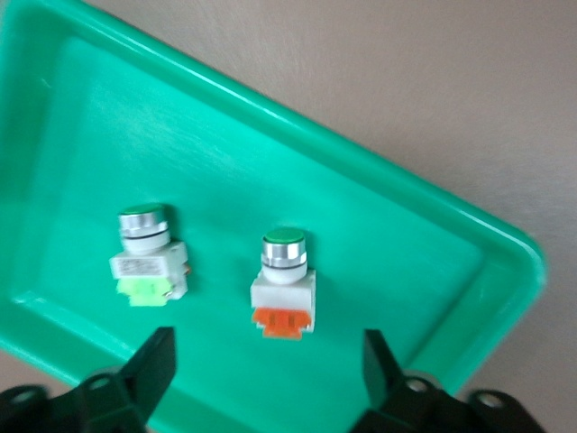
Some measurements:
[INFO] the green tray distance from viewpoint: 22.3 centimeters.
[INFO] the orange block span: 3.4 centimeters.
[INFO] distance from camera to the orange block: 21.2 centimeters.
